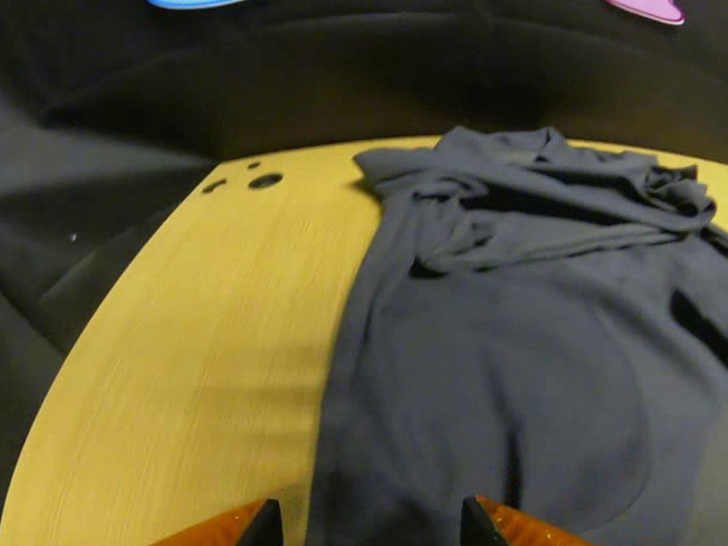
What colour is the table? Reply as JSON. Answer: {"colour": "yellow"}
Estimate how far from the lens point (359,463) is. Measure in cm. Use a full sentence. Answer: From the lens, point (359,463) is about 19.2 centimeters away.
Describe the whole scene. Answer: A dark grey cloth is spread over a yellowish wood-grain table, with its far end folded and bunched. Black material surrounds the table, and small parts of a blue and a pink object show at the top edge. Two orange and black gripper fingers reach in from the bottom.
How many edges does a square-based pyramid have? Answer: Eight edges
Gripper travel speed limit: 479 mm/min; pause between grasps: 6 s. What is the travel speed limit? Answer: 479 mm/min
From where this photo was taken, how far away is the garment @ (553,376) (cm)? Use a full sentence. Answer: The garment @ (553,376) appears at a camera distance of 22.4 centimeters.
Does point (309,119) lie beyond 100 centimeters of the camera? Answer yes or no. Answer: No
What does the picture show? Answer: A dark grey piece of fabric, partly bunched up, lies on a yellowish wooden table in front of a black backdrop.
